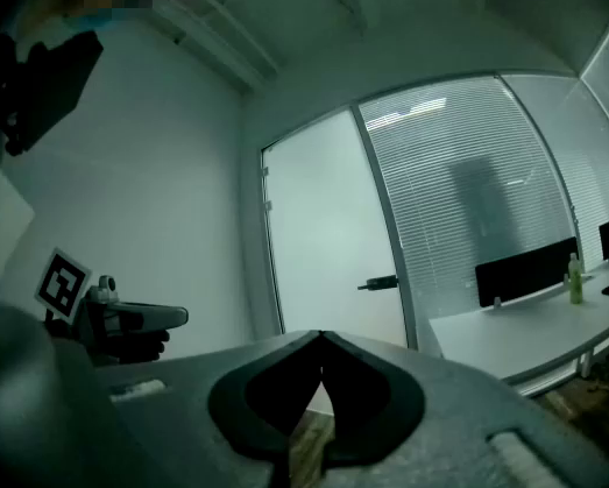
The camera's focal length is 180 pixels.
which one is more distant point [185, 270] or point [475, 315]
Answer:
The more distant is point [185, 270].
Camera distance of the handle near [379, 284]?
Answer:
That's 90.7 cm.
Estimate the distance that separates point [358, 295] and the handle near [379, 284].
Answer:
roughly 15.8 cm
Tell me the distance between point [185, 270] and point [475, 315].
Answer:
It comes to 170.8 cm.
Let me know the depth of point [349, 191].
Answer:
106.7 cm.
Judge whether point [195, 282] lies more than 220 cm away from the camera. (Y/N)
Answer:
N
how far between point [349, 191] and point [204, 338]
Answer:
Around 138.8 cm, point to point.
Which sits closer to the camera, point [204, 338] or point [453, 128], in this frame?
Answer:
Point [453, 128].
